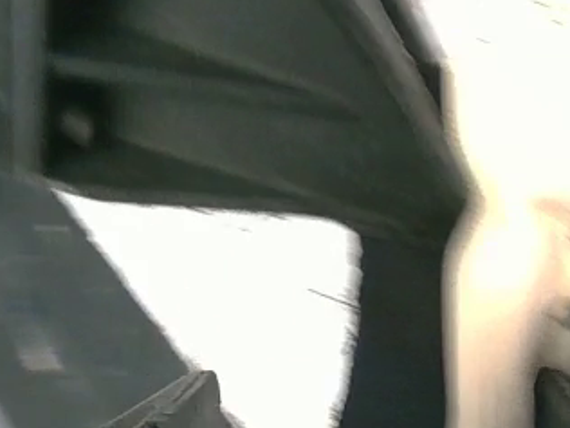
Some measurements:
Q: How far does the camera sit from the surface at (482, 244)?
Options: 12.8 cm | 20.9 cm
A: 12.8 cm
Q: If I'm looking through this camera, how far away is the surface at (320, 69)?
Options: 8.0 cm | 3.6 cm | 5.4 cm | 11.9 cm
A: 11.9 cm
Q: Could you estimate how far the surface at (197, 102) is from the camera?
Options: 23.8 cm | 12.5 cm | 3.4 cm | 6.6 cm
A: 12.5 cm
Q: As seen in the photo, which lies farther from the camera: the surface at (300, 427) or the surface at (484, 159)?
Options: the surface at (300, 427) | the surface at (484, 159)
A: the surface at (300, 427)
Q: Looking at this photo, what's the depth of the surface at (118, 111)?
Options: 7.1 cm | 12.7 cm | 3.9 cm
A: 12.7 cm
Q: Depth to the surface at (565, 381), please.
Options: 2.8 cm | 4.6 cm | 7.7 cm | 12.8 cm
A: 12.8 cm
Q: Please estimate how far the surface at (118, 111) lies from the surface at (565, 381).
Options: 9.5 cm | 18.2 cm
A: 9.5 cm
